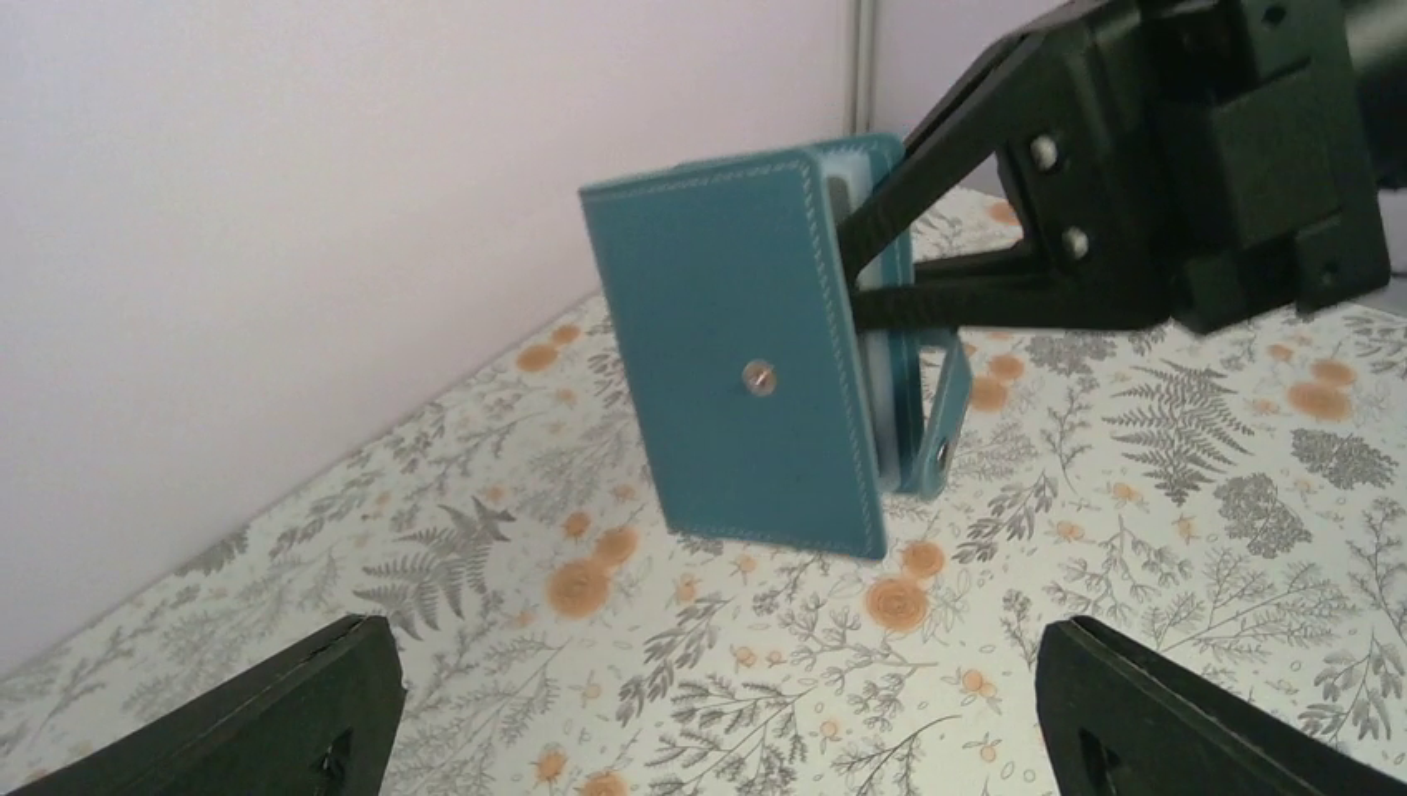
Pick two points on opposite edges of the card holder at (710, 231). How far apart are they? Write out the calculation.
Actual span ≈ 10.4 cm
Opposite edges: (739, 156), (845, 553)
Span in pixels = √((845 - 739)² + (553 - 156)²) = 411 px
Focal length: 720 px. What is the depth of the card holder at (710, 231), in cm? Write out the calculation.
Depth = focal length × actual span / span in pixels = 720 × 10.4 / 411 = 18.2 cm
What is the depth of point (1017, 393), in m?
0.596
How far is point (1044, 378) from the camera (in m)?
0.605
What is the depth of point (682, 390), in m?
0.192
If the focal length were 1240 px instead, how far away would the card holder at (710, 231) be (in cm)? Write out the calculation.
Depth = focal length × actual span / span in pixels = 1240 × 10.4 / 411 = 31.4 cm
